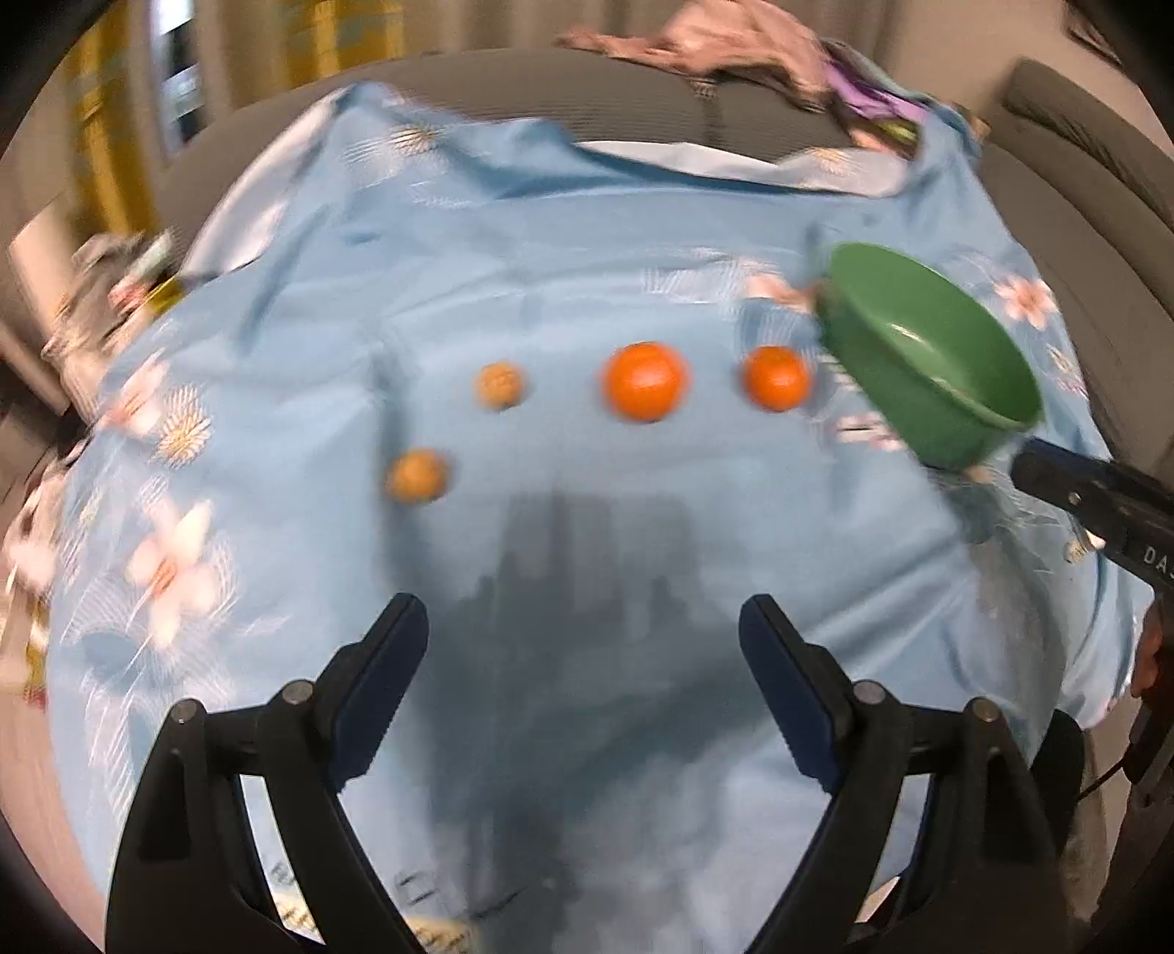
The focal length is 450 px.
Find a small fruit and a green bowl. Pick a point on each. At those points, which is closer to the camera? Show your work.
Small fruit: at (646, 379), depth ≈ 23.4 cm
Green bowl: at (899, 362), depth ≈ 20.6 cm
Comparison: 20.6 < 23.4
Closer to the camera: green bowl
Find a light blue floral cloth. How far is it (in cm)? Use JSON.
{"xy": [585, 776], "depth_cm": 14.7}
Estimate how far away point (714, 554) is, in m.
0.211
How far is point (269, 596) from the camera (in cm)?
17.8
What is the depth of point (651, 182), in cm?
49.1
